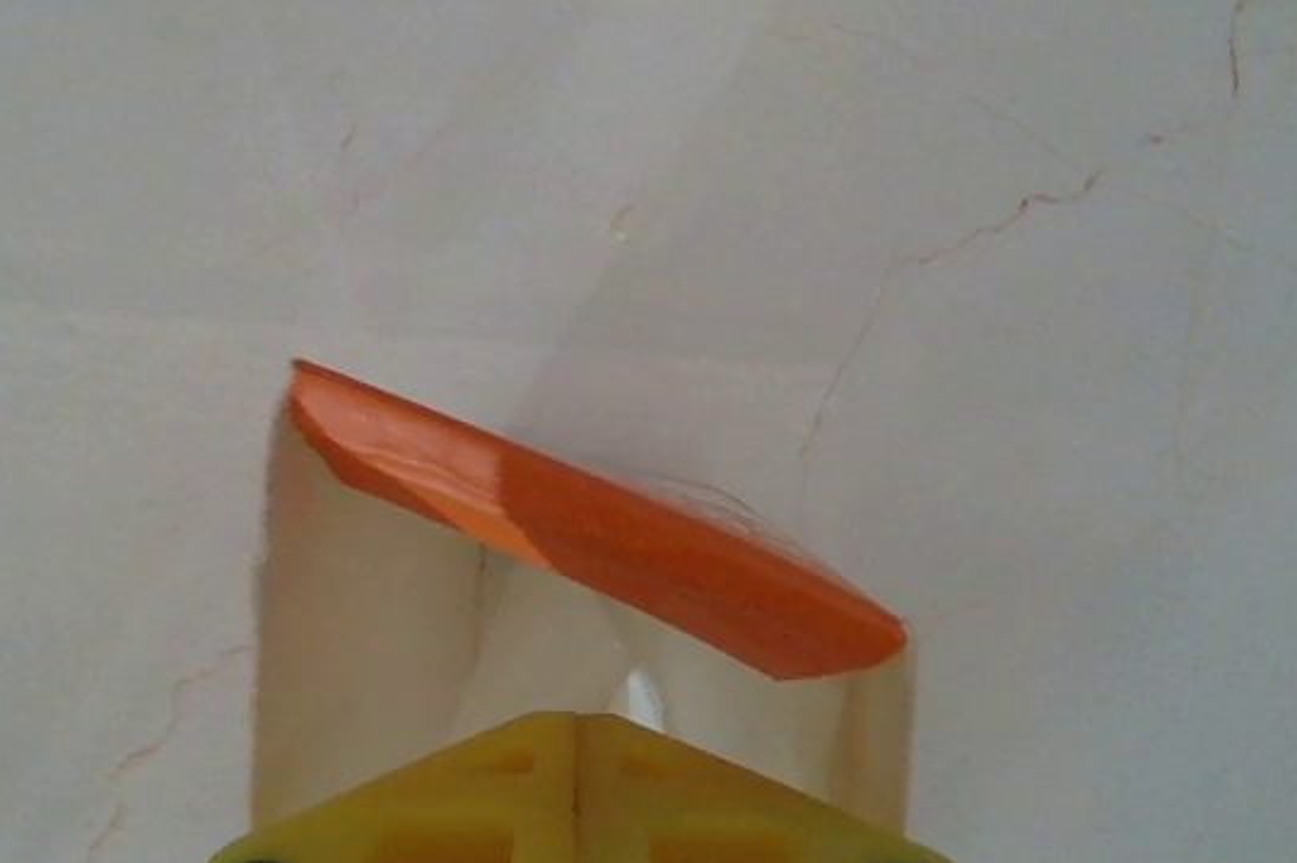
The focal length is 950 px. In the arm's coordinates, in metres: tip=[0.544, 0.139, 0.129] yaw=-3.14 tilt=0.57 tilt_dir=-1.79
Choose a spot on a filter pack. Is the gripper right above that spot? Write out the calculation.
Filter pack: pixel (596, 543)
Spot straight below the gripper: (506, 622)
Gap right in the image ≈ -0.002 m
Gap up in the image ≈ 0.022 m
Image right, in the arm's axes = (cos(yaw), sin(yaw)) = (cos(-3.14), sin(-3.14)) = (-1.000, -0.002)
Image up, in the arm's axes = (-sin(yaw), cos(yaw)) = (0.002, -1.000)
Move = gap right × image right + gap up × image up = -0.002 × (-1.000, -0.002) + 0.022 × (0.002, -1.000) = (0.002, -0.022) m
Goal = tip + move = (0.544, 0.139) + (0.002, -0.022) = (0.546, 0.117) m
Distance to move = √(0.002² + (-0.022)²) = 0.022 m
Lined up (within 0.02 m)? 0.022 ≥ 0.02, so no
